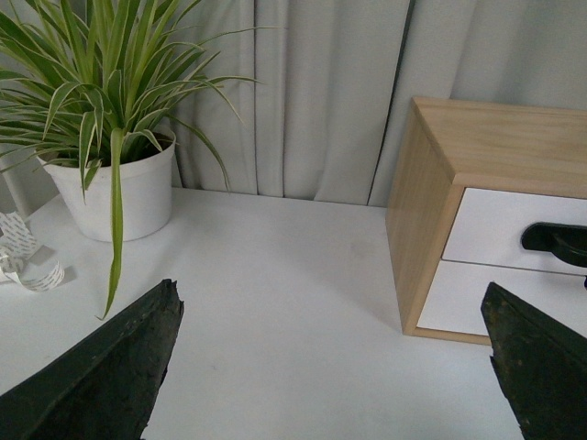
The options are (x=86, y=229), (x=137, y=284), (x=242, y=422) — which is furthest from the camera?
(x=86, y=229)

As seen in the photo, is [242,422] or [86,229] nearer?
[242,422]

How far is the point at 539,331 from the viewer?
7.7 centimetres

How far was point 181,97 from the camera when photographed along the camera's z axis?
53.2 centimetres

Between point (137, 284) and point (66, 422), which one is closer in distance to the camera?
point (66, 422)

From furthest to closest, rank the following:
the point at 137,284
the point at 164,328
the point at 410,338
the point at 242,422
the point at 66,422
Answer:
the point at 137,284
the point at 410,338
the point at 242,422
the point at 164,328
the point at 66,422

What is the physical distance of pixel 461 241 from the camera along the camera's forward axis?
34.4cm

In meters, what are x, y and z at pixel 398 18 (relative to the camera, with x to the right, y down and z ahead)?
(0.139, -0.273, 0.480)

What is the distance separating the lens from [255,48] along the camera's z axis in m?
0.53

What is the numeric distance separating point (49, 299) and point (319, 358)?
33.8cm

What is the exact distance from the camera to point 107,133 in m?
0.44

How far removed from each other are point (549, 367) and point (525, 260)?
32.1cm

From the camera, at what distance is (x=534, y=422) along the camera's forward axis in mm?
80

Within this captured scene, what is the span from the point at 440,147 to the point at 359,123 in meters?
0.23

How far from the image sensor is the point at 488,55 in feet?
1.70

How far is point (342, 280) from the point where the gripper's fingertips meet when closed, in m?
0.42

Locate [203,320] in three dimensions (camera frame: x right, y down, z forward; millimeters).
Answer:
(-109, 114, 439)

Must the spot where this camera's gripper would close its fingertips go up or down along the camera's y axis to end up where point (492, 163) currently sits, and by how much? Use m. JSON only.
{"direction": "up", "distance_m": 0.075}

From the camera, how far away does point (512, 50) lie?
51.1 cm

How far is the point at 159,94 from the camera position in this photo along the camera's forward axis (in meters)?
0.45

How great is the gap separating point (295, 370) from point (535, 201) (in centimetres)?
28.1

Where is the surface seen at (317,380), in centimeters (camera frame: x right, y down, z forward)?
(2.5, 16.2, 38.0)

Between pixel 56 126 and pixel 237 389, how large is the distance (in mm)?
370

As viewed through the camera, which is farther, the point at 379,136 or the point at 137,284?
the point at 379,136

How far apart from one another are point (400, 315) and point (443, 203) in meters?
0.18

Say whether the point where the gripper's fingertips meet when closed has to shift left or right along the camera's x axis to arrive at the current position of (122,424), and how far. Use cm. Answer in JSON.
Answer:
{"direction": "left", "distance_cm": 4.5}

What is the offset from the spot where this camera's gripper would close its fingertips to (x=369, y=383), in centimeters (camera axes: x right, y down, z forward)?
(6.8, 14.7, 27.7)
